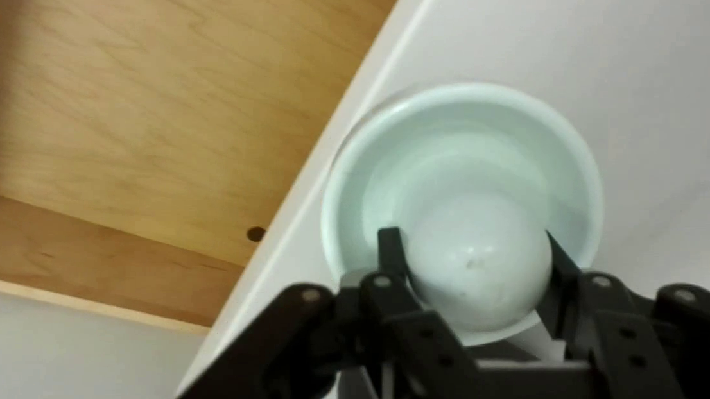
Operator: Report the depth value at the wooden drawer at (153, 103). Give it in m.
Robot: about 0.390 m
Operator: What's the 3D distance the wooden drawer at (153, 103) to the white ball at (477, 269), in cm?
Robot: about 34.1 cm
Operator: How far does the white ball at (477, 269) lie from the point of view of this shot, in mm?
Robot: about 129 mm
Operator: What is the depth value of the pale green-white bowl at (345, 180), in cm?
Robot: about 16.2 cm
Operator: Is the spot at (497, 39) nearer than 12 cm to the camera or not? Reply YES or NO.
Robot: NO
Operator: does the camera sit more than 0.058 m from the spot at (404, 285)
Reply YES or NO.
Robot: YES
